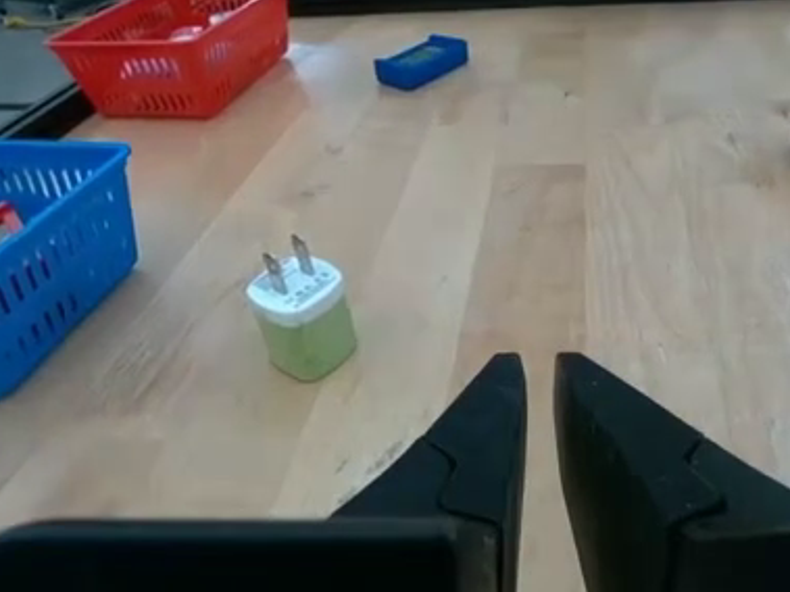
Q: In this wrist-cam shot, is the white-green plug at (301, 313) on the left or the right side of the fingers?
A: left
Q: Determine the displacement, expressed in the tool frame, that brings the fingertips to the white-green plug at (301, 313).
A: left 0.068 m, down 0.041 m and forward 0.114 m
